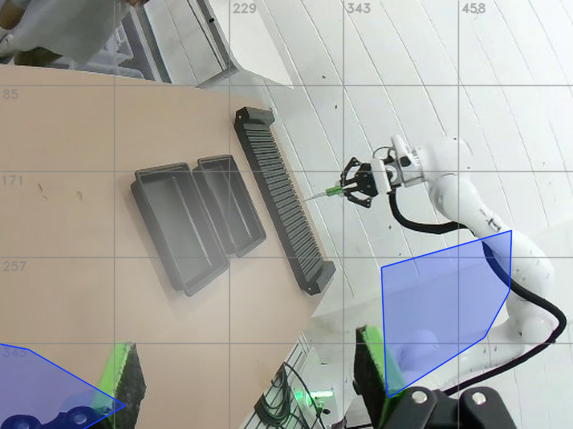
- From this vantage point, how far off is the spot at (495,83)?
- 181 cm
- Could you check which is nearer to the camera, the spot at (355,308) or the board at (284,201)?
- the board at (284,201)
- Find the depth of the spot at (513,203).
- 188 cm
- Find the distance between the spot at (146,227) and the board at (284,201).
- 50 cm
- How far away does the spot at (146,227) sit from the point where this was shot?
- 54 cm
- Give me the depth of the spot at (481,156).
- 190 cm
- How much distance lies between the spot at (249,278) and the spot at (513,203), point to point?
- 169 cm
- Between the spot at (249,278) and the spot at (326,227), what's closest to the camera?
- the spot at (249,278)
